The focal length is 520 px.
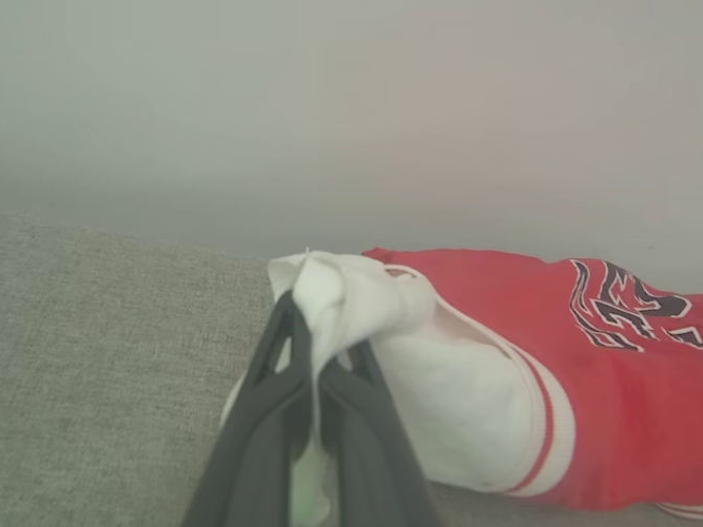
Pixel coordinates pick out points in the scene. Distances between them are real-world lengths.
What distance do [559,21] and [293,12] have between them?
0.158m

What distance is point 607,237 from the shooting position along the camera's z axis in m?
0.425

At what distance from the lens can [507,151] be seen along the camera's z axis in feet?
1.215

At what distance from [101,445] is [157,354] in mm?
37

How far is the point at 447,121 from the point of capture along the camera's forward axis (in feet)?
1.160

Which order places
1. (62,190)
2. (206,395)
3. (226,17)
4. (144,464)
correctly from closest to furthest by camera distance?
(144,464)
(206,395)
(226,17)
(62,190)

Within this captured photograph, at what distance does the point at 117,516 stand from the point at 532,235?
14.45 inches

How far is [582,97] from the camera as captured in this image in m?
0.344

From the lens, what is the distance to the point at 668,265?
44.8 centimetres

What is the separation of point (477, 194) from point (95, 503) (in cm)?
32.8

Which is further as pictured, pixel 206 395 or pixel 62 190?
pixel 62 190

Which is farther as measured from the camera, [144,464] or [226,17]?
[226,17]

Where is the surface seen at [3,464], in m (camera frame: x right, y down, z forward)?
(-0.094, 0.055, 0.134)

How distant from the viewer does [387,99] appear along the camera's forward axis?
342 mm

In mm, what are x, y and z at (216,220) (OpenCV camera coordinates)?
(-106, -34, 401)

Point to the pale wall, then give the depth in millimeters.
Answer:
(336, 63), 326 millimeters

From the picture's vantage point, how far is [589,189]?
39.3 centimetres

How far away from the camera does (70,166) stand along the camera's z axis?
36.2cm
